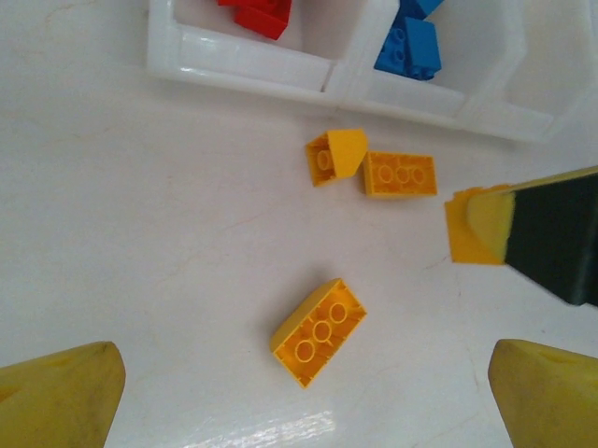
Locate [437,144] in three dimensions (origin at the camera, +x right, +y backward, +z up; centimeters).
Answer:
(12.3, -32.6, 7.1)

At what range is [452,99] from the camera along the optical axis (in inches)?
10.92

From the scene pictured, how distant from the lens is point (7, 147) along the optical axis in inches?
7.23

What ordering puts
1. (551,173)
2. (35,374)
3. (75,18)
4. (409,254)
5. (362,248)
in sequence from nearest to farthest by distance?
1. (35,374)
2. (75,18)
3. (362,248)
4. (409,254)
5. (551,173)

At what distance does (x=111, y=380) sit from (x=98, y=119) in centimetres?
16.5

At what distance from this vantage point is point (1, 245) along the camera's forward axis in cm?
17.8

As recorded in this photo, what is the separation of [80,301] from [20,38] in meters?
0.142

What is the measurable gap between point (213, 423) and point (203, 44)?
21.2 cm

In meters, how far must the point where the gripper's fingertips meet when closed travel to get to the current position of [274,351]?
0.125

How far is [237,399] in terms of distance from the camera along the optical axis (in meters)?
0.220

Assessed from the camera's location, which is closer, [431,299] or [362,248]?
[362,248]

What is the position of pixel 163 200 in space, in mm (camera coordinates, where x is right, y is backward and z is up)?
(-80, -215, 14)

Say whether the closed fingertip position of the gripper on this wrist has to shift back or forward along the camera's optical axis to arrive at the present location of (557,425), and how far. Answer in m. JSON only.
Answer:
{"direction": "back", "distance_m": 0.023}

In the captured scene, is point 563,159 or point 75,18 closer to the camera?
point 75,18

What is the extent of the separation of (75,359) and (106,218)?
5.37 inches

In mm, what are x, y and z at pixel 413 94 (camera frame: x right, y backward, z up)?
(81, -261, 92)

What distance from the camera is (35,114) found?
191mm

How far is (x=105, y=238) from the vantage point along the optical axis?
0.198 meters

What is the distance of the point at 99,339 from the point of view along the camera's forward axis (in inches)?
7.54

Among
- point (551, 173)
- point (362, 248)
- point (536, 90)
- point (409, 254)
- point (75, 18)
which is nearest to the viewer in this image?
point (75, 18)

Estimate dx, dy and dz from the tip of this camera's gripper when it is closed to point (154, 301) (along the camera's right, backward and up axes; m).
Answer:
(-0.083, -0.113, -0.009)

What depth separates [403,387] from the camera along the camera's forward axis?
27.6 centimetres

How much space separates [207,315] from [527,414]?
17.4cm

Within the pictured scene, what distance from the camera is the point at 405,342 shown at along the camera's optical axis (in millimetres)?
283

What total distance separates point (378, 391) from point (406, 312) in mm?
63

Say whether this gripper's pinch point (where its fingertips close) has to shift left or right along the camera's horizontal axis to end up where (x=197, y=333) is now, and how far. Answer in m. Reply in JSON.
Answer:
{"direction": "left", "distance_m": 0.061}
